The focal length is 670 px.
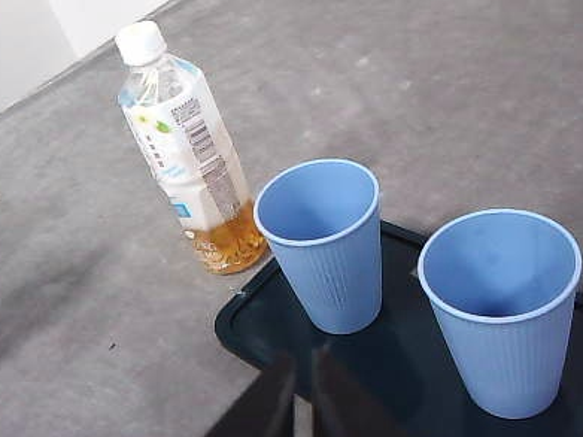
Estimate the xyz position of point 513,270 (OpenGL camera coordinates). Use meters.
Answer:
(0.133, -0.031, -0.403)

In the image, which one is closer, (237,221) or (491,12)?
(237,221)

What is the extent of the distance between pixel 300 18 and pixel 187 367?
1.771ft

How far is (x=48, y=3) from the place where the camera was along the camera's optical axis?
4.813ft

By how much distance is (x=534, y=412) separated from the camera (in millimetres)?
398

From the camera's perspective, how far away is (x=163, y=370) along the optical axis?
1.660 ft

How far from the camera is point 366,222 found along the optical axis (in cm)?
41.9

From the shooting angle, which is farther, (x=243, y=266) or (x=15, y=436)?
(x=243, y=266)

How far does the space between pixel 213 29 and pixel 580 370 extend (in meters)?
0.686

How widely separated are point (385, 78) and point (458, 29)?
0.369ft

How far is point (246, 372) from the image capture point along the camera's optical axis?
484mm

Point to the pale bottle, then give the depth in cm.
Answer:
[185, 149], 46.8 cm

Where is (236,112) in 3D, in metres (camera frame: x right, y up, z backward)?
(-0.062, 0.119, -0.750)

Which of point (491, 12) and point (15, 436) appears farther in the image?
point (491, 12)

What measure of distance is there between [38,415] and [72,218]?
23.2 cm

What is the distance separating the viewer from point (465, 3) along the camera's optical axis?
79.2 cm

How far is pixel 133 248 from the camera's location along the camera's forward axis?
0.622 m

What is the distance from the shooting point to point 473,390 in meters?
0.400
